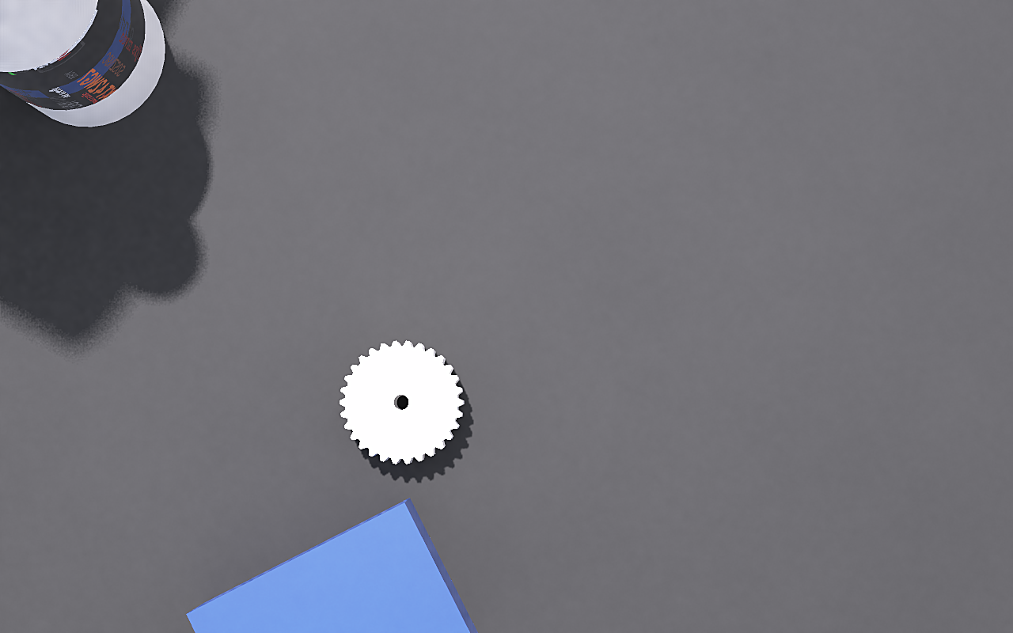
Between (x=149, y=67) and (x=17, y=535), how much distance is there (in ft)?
0.61

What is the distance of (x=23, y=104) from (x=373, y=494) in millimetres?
203

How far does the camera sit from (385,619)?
666 mm

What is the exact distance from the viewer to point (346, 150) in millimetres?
714

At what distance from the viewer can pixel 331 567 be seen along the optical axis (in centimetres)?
66.7

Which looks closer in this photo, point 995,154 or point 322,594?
point 322,594

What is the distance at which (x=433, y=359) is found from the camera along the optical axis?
69.0cm

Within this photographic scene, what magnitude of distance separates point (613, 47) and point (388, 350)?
0.485 ft

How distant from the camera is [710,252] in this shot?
712mm

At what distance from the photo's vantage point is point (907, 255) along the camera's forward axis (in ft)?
2.34

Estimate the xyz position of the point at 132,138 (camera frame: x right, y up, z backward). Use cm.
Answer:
(-14.5, 6.9, -71.4)

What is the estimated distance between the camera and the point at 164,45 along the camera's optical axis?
714mm

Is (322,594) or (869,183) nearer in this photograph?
(322,594)

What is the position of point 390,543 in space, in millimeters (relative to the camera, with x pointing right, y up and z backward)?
(-42, -82, -667)

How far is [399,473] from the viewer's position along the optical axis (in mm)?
708

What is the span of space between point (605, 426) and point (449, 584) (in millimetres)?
86

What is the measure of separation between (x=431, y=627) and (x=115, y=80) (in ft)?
0.75

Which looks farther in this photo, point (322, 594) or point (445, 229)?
point (445, 229)

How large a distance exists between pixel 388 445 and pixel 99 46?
7.09 inches

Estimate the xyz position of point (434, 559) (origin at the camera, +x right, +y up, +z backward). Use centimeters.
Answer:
(-2.6, -8.9, -67.3)

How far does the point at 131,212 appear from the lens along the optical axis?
71.3 centimetres
